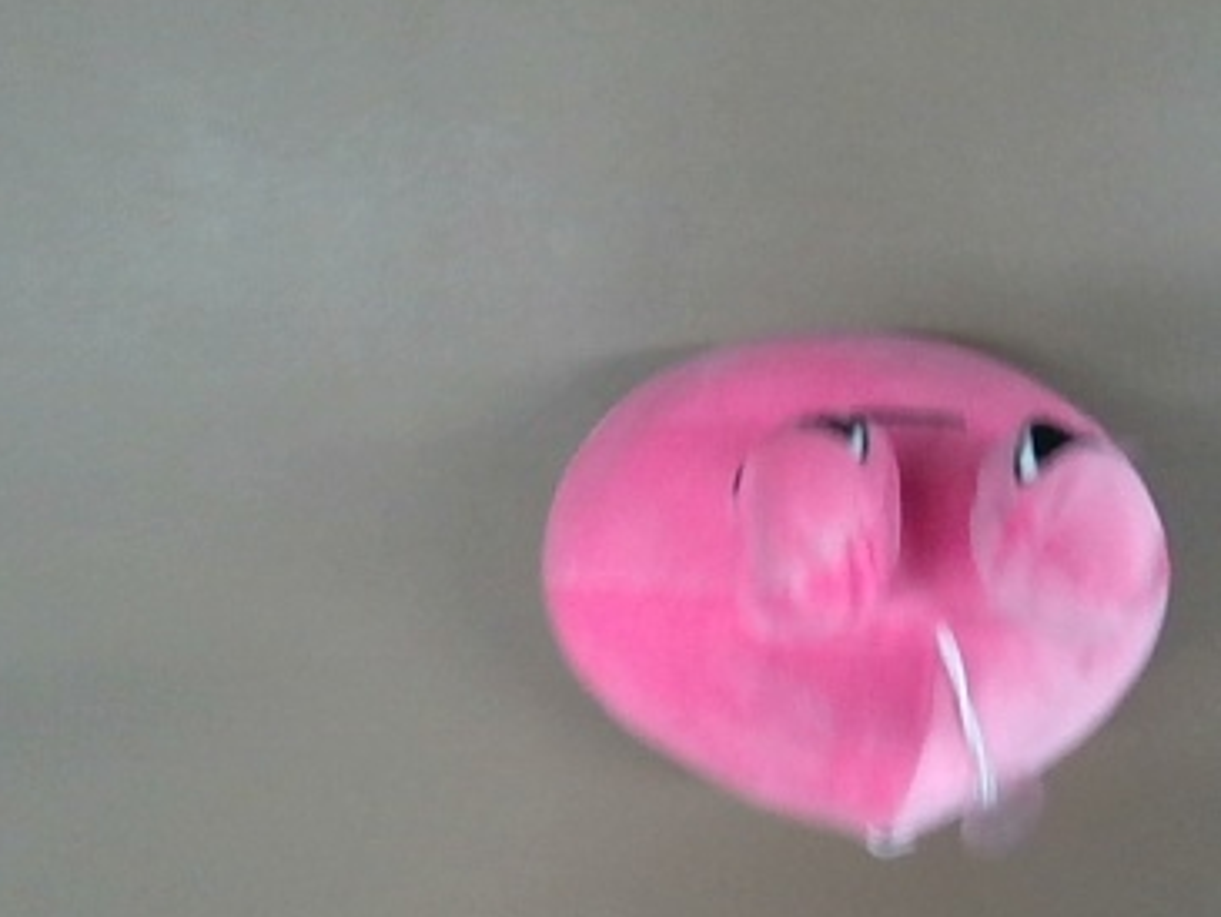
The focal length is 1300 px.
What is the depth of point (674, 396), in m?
0.369
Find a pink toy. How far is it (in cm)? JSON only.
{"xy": [854, 573], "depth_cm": 28.7}
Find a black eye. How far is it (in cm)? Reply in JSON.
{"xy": [1042, 440], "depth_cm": 29.9}
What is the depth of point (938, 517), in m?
0.315
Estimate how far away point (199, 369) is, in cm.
44.3
